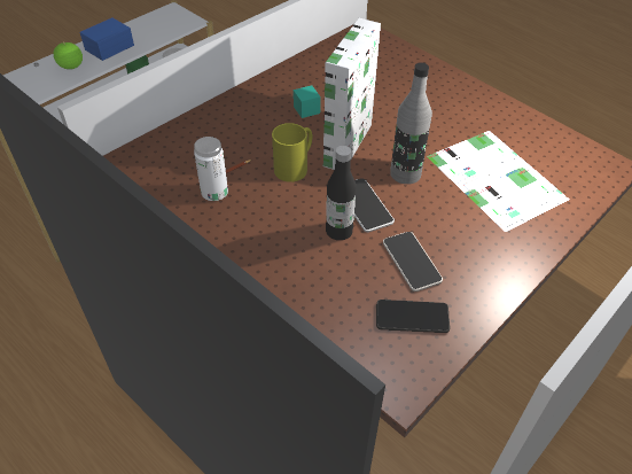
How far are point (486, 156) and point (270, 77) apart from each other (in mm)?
641

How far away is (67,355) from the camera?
222.4 cm

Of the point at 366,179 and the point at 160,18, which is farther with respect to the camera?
the point at 160,18

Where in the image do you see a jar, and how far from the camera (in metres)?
(211,168), 1.410 metres

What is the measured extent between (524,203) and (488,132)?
10.49 inches

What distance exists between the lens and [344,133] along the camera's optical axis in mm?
1472

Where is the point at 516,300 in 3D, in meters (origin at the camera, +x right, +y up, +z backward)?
(0.416, -0.131, -1.309)

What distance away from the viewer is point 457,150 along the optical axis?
5.320 ft

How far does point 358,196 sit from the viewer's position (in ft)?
4.904

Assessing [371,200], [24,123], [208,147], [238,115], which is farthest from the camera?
[238,115]

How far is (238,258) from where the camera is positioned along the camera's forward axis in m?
1.379

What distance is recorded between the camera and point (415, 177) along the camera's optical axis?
60.12 inches

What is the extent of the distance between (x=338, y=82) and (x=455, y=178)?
1.271 feet

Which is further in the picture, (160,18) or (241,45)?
(160,18)

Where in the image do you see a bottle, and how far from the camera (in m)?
[341,197], 1.318 m

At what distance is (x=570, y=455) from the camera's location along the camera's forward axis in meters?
1.975

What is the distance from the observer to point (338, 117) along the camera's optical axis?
1446 millimetres

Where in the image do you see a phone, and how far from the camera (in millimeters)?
(369,208), 1471 millimeters

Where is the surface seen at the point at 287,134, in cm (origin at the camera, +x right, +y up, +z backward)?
(-6.6, 23.9, -152.7)

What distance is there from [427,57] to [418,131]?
0.576 metres
